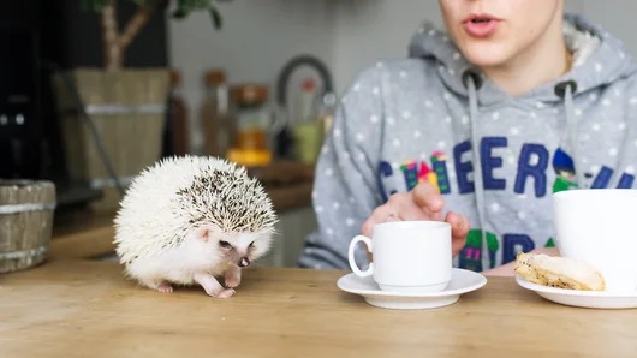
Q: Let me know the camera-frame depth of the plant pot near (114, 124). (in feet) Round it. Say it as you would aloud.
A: Seven feet
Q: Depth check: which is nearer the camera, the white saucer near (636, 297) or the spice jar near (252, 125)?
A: The white saucer
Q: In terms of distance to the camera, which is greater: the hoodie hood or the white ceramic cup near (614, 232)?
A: The hoodie hood
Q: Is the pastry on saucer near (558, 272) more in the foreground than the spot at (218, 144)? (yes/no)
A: Yes
